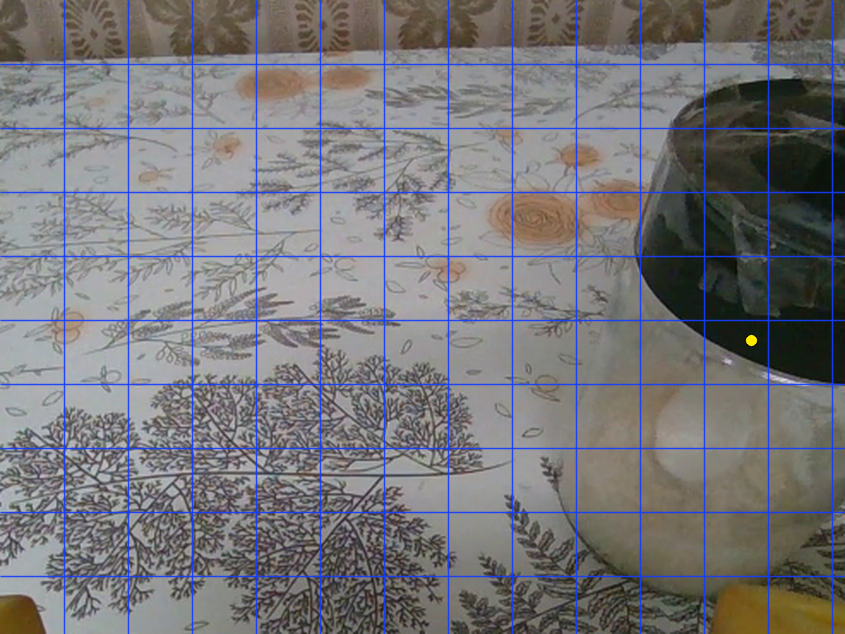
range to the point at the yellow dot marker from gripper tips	78 mm
